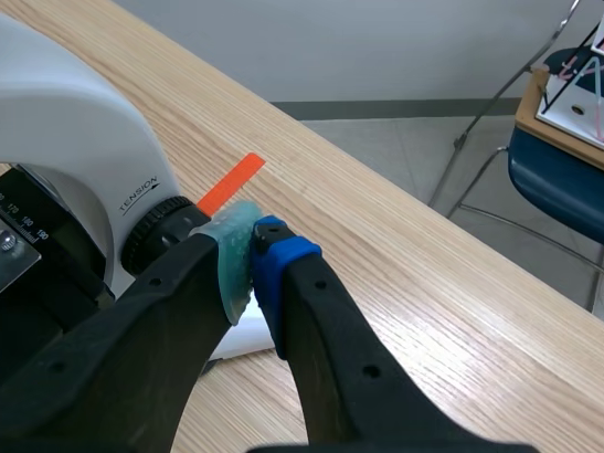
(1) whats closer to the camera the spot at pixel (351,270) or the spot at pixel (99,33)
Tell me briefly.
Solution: Going with the spot at pixel (351,270).
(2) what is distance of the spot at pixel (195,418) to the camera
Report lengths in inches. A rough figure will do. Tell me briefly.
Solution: Depth: 13 inches.
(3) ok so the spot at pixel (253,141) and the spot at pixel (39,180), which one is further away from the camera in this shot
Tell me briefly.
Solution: The spot at pixel (253,141).
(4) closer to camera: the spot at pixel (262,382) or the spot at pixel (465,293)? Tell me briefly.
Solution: Closer: the spot at pixel (262,382)
